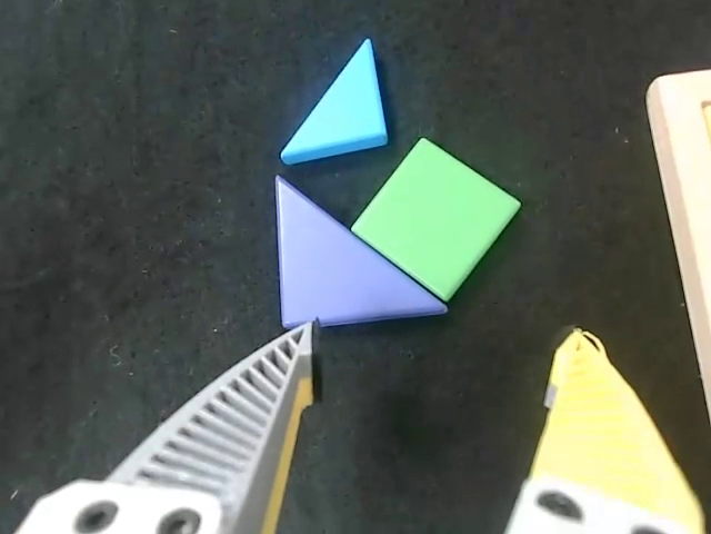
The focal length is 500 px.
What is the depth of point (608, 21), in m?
0.16
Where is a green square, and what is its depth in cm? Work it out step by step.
Pixel: (438, 214)
Edge pixels: (388, 180), (484, 253)
Size in pixels = √((484 − 388)² + (253 − 180)²) = 121 px
Actual size ≈ 3.4 cm
Distance = focal length × actual size / size in pixels = 500 × 3.4 / 121 = 14.0 cm
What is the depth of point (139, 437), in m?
0.15
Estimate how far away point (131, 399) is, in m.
0.15
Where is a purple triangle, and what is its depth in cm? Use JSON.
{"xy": [337, 283], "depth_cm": 14.1}
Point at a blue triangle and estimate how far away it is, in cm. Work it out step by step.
Pixel: (347, 121)
Edge pixels: (322, 98), (384, 144)
Size in pixels = √((384 − 322)² + (144 − 98)²) = 77 px
Actual size ≈ 2.4 cm
Distance = focal length × actual size / size in pixels = 500 × 2.4 / 77 = 15.6 cm
